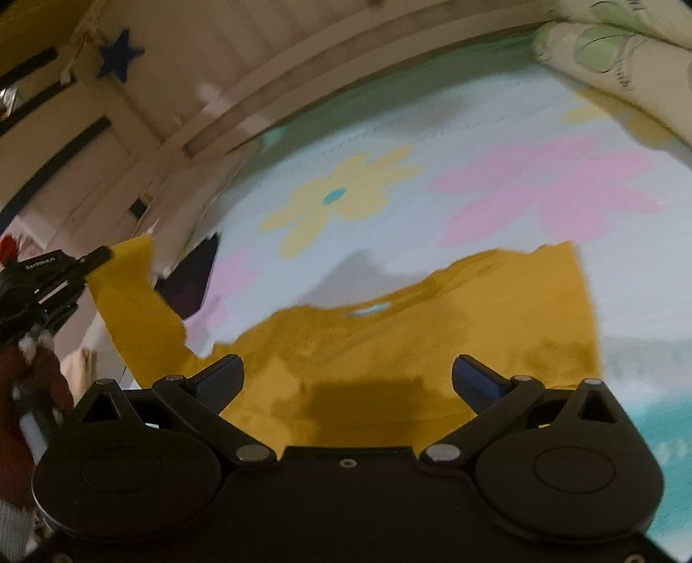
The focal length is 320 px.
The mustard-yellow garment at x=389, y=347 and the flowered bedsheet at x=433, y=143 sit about 370 mm from each other.
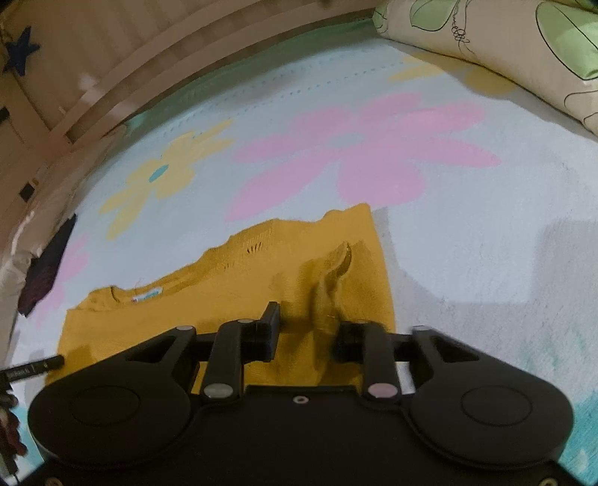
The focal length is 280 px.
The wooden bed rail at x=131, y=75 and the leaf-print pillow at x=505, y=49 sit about 1068 mm from each other.
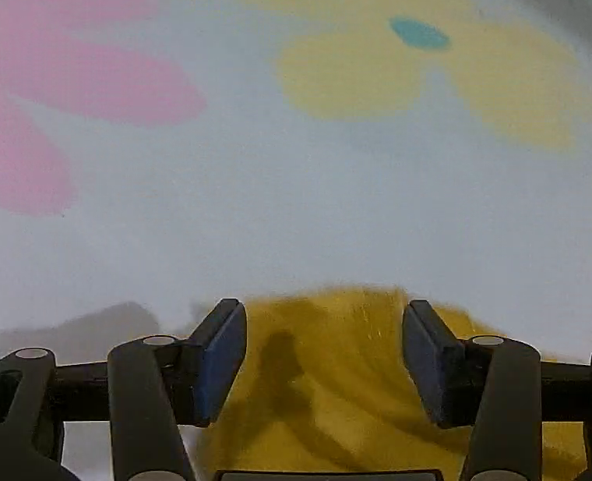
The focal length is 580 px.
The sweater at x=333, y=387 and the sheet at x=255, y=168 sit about 103 mm from each other.
